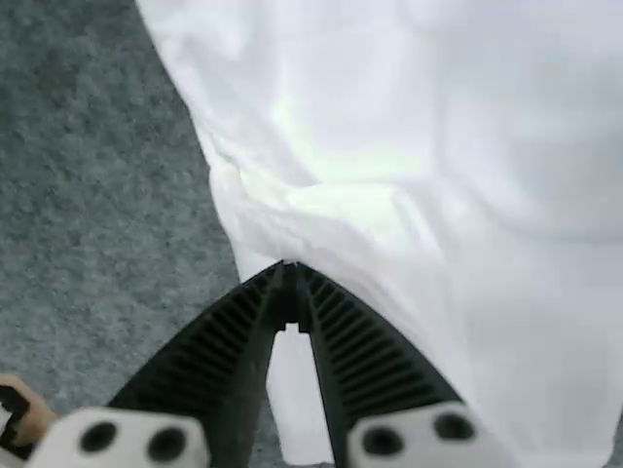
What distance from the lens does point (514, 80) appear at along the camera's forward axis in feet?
0.422

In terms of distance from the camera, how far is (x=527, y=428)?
191mm

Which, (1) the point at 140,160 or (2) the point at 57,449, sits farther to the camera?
(1) the point at 140,160

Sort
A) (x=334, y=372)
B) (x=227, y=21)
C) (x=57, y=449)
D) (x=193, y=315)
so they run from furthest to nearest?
(x=193, y=315)
(x=227, y=21)
(x=334, y=372)
(x=57, y=449)

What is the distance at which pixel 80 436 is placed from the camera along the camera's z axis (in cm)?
7.4

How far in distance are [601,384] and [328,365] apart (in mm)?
147

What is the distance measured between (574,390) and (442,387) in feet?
0.434

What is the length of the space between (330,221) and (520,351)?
0.095 metres

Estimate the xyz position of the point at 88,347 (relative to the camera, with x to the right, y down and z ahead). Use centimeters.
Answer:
(-9.5, 5.2, 19.3)

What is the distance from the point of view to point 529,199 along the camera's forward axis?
14.5cm

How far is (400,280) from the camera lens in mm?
157

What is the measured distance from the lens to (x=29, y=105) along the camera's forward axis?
14.2cm

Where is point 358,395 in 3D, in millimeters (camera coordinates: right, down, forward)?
(10, 33, 86)

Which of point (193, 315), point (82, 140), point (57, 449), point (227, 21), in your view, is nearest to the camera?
point (57, 449)

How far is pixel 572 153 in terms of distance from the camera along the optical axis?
0.137 meters

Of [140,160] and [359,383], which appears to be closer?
[359,383]

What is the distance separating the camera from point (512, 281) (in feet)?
0.522

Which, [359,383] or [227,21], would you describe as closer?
[359,383]

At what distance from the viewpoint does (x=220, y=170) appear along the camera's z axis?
0.143 metres

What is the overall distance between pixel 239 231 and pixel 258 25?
6.3 centimetres

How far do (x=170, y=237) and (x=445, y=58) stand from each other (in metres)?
0.110

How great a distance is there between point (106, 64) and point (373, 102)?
0.082 m

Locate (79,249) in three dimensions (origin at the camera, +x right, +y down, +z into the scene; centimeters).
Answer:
(-8.6, 0.8, 16.9)
